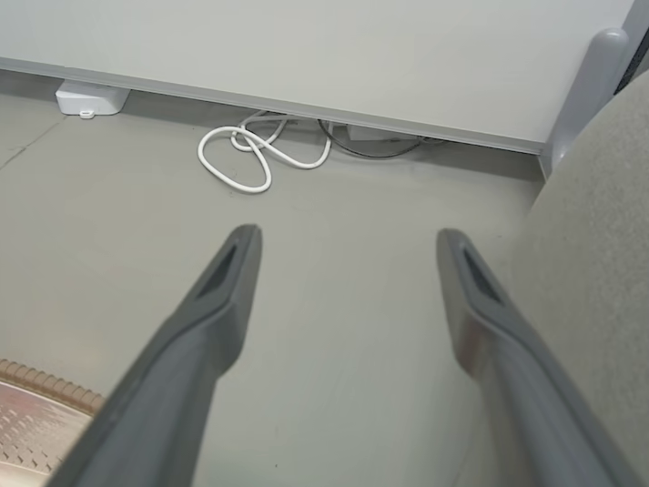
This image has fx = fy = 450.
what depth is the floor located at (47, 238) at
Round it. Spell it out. Fifty-four centimetres
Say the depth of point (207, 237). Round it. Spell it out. Fifty-six centimetres
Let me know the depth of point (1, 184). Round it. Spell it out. Sixty centimetres
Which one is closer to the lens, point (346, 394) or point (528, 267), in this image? Point (528, 267)
